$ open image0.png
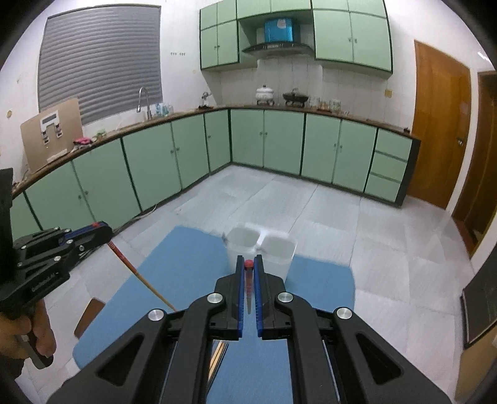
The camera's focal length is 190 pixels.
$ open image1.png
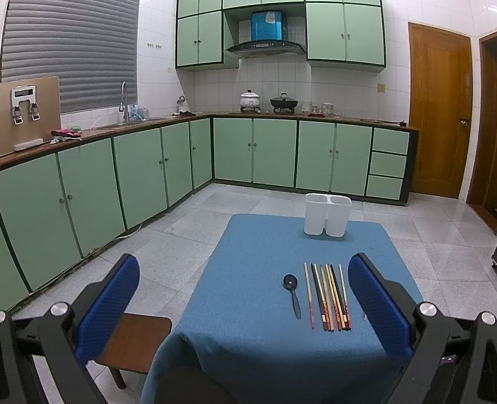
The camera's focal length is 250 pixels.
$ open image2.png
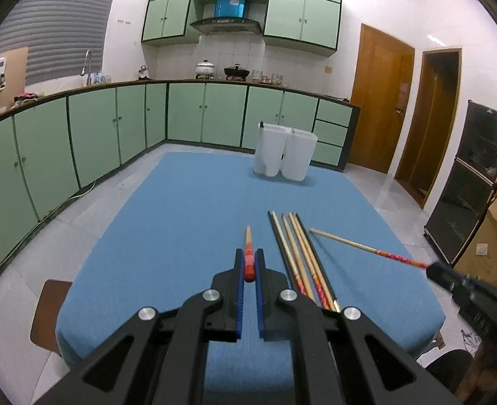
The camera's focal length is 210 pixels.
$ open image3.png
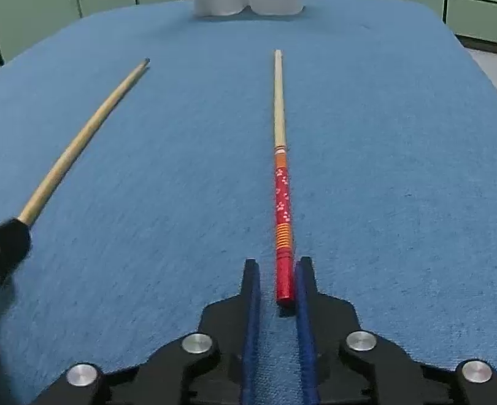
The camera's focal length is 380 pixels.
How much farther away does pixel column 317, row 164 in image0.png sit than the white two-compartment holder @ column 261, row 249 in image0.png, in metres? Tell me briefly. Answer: About 1.51m further away.
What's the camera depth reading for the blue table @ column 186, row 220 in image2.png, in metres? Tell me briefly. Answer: Maybe 0.34m.
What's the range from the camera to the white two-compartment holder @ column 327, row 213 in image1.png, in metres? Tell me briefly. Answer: Close to 0.80m.
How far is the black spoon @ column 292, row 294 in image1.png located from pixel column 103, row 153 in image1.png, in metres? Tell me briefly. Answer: The distance is about 1.42m.
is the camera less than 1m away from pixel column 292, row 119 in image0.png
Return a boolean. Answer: False
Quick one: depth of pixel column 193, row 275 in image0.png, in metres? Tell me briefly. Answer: About 0.47m from the camera.
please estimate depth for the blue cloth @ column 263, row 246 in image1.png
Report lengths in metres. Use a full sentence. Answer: The blue cloth @ column 263, row 246 in image1.png sits about 0.78m away.
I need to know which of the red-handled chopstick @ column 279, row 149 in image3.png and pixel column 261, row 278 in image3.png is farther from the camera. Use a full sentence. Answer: The red-handled chopstick @ column 279, row 149 in image3.png is the more distant one.
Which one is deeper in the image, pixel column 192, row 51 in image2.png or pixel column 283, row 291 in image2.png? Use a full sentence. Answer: Pixel column 192, row 51 in image2.png is the more distant one.
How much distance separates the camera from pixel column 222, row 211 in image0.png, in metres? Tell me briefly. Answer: That's 1.61m.
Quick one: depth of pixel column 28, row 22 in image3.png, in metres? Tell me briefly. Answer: About 1.33m from the camera.
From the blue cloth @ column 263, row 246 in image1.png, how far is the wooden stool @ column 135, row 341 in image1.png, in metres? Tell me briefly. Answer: That's roughly 0.54m.
